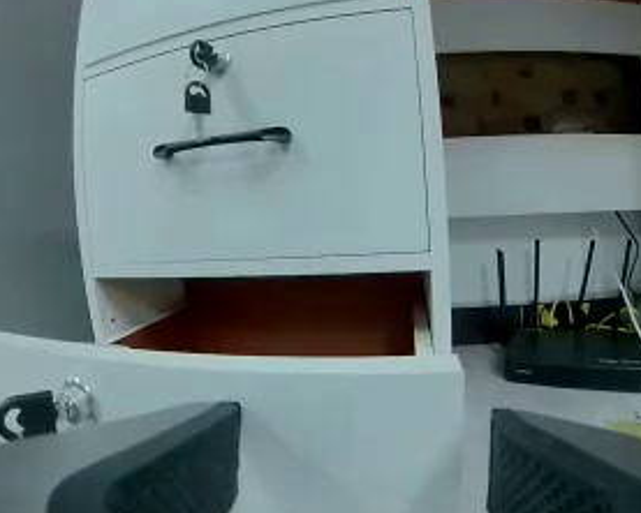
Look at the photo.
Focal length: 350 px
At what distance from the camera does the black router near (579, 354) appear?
Approx. 48.4 cm
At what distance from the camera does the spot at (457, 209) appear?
Approx. 59.5 cm
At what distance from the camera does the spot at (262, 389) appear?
Approx. 10.0 cm
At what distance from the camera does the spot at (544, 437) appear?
Approx. 6.3 cm
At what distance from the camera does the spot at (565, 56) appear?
Approx. 60.2 cm
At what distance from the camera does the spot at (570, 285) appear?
Approx. 62.5 cm
